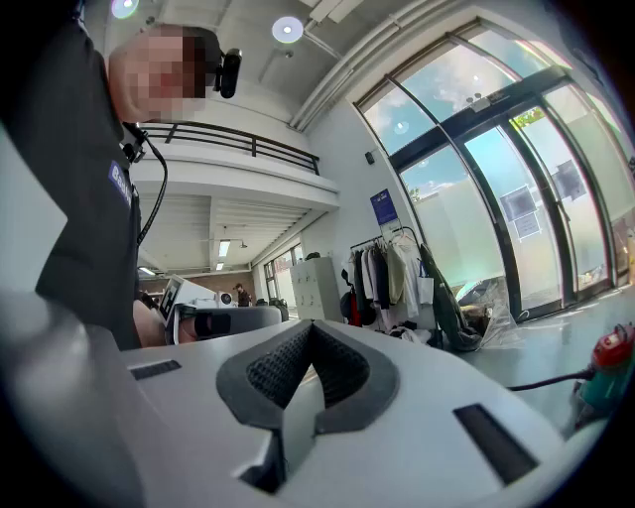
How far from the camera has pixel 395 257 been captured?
1435 millimetres

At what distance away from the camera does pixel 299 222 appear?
11.242 feet

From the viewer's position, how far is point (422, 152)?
163.2 cm

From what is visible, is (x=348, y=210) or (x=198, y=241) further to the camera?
(x=198, y=241)

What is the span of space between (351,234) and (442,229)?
134.9 centimetres

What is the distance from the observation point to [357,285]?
1821 millimetres

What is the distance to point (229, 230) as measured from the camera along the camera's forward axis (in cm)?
308.7

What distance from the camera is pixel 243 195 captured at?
1802 mm

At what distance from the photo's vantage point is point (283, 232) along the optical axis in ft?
13.051

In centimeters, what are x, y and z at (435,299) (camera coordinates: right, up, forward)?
(125.0, -53.6, 125.2)

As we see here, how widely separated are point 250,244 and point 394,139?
14.127 ft

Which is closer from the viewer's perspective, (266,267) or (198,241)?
(198,241)

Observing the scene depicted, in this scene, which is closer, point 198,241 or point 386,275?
point 386,275

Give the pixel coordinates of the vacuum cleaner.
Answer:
[610, 365]

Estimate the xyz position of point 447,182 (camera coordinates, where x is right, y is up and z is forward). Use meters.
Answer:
(1.785, 0.881, 1.499)

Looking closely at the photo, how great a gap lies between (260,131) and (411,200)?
9.640ft

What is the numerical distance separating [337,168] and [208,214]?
2513 millimetres

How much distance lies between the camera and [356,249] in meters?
2.140
